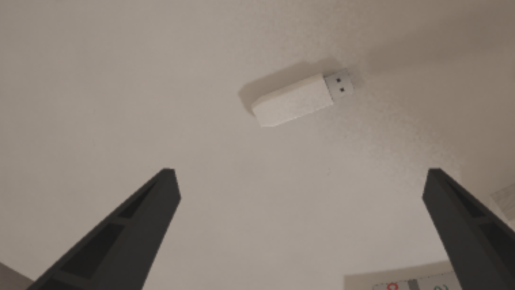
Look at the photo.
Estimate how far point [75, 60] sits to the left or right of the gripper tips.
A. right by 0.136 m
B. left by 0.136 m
B

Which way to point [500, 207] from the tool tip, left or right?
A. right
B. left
A

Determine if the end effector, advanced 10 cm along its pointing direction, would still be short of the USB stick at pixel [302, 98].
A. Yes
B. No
B

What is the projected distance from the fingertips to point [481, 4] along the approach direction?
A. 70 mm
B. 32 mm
A

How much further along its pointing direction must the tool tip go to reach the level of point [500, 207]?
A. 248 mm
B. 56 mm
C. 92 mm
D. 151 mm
B

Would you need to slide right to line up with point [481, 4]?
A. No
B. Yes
B

